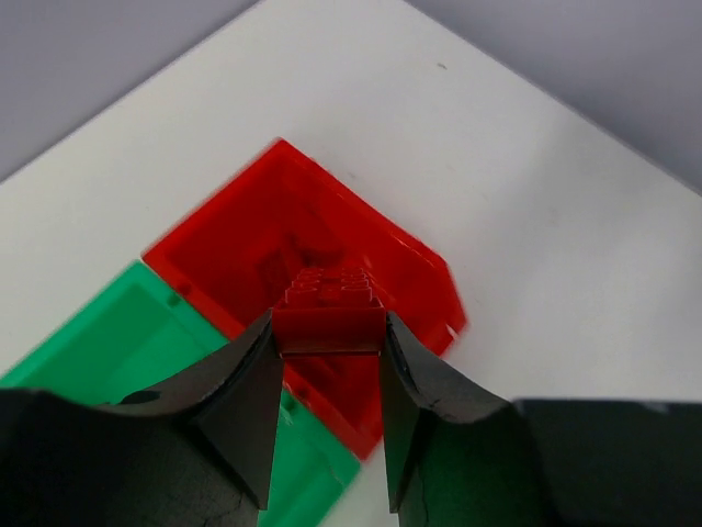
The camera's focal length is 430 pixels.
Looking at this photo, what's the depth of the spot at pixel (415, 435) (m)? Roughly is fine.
about 0.07m

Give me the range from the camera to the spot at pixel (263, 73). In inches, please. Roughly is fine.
about 16in

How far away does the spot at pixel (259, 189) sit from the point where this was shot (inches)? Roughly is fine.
about 11in

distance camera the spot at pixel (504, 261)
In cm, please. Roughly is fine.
about 36cm

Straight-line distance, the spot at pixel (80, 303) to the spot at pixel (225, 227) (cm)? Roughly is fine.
about 13cm

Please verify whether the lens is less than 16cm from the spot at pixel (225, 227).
no

